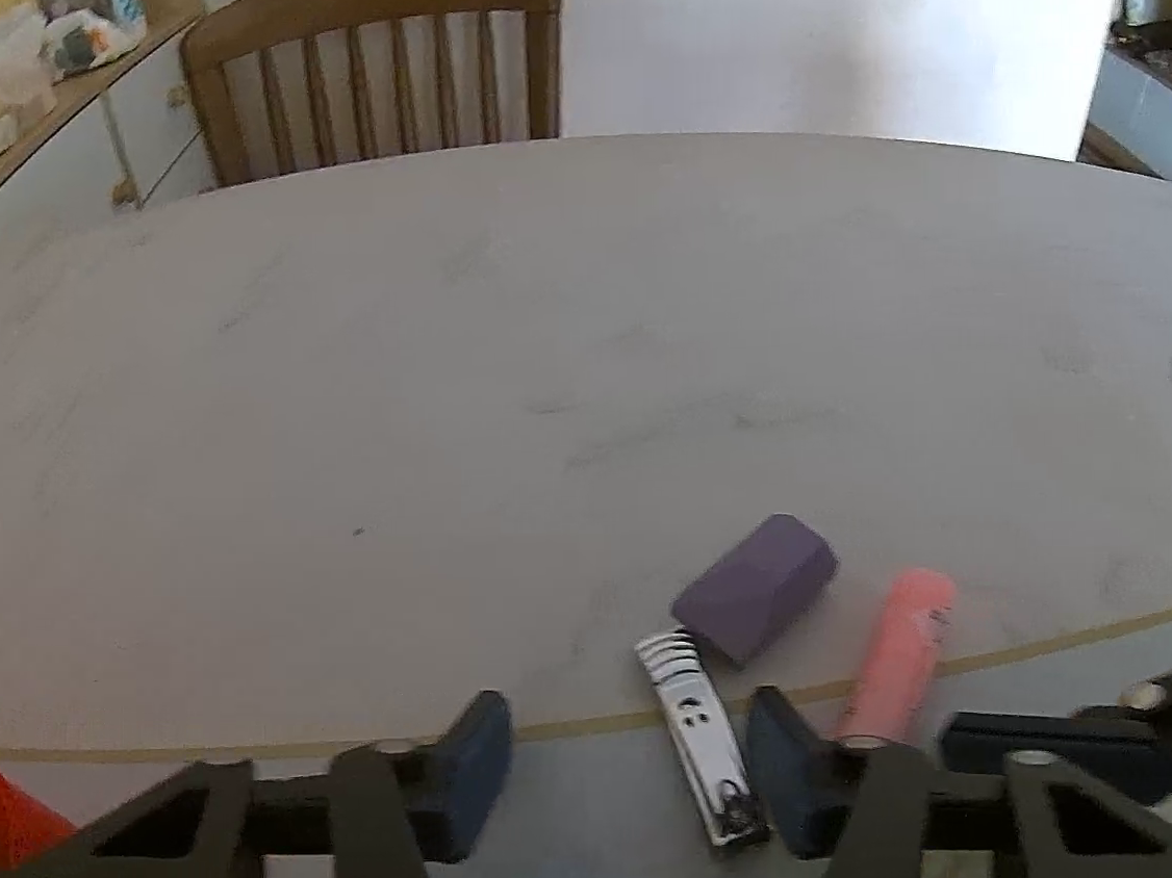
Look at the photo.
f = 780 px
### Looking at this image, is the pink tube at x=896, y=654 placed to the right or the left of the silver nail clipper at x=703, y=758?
right

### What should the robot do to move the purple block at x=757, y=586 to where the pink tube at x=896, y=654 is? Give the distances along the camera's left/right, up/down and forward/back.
right by 1.2 in, down by 0.6 in, back by 0.5 in

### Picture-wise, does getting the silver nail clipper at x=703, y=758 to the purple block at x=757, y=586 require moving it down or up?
up

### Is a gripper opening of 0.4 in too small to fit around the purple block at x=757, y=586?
yes

